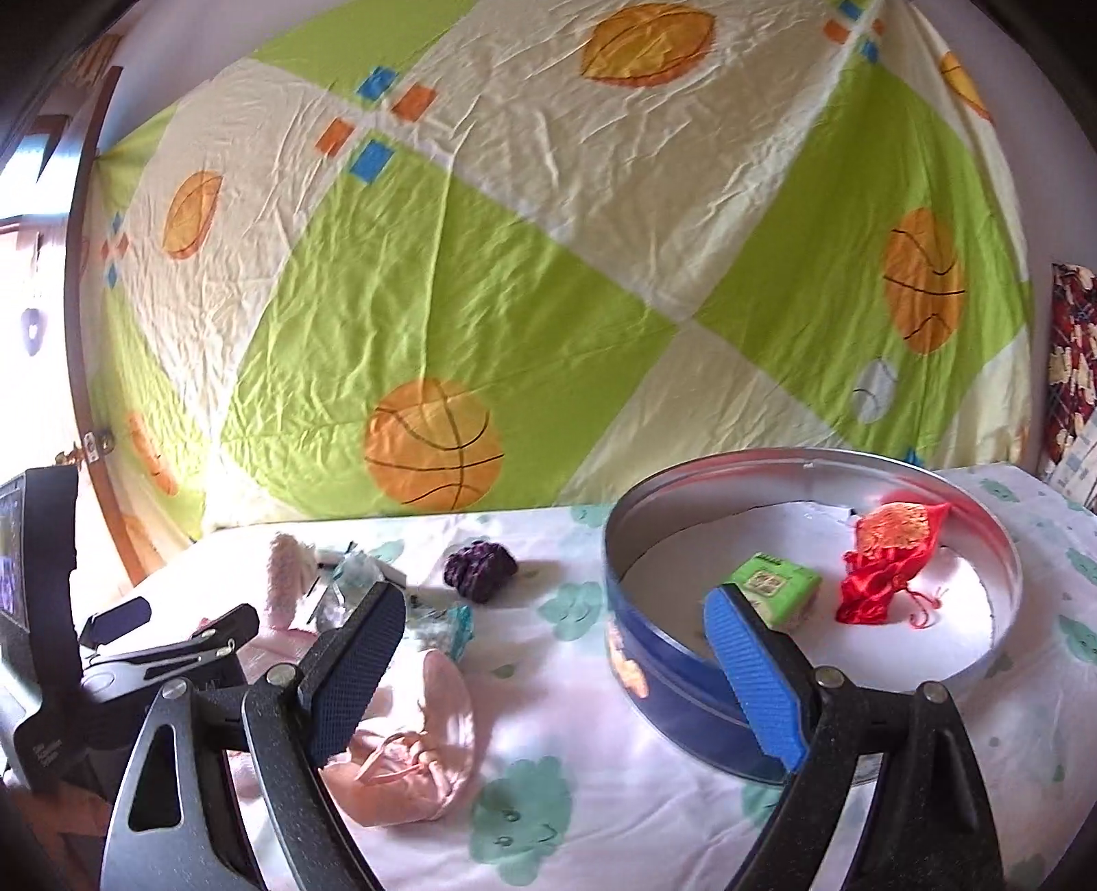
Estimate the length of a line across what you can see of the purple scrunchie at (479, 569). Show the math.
Physical span ≈ 4.9 cm
Edges: (454, 590), (499, 543)
Span in the image = √((499 − 454)² + (590 − 543)²) = 65 px
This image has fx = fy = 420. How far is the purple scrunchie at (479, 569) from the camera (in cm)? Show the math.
Depth = focal length × physical span ÷ span in the image = 420 × 4.9 ÷ 65 = 31.7 cm
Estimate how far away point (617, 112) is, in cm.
26.2
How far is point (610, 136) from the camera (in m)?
0.273
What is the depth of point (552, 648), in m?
0.247
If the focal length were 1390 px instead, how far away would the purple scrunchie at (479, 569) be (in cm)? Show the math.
Depth = focal length × physical span ÷ span in the image = 1390 × 4.9 ÷ 65 = 104.8 cm
